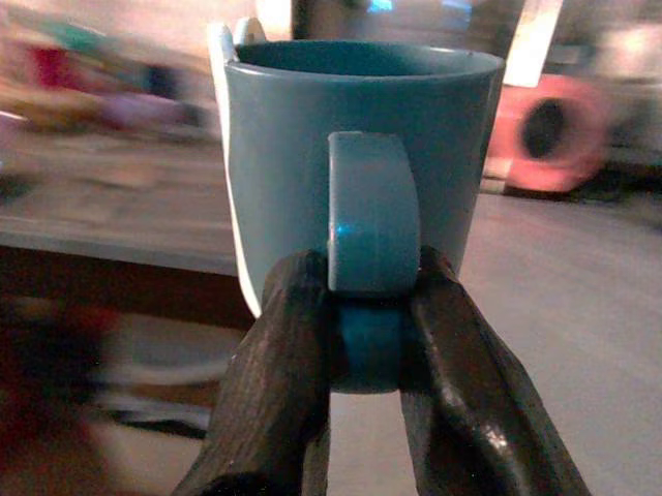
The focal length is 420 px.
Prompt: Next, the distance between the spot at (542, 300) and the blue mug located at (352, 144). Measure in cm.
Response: 33.1

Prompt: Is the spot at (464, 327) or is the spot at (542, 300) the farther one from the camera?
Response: spot at (542, 300)

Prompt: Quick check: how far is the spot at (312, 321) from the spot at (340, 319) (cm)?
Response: 0.9

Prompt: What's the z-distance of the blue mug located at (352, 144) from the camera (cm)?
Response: 8.5

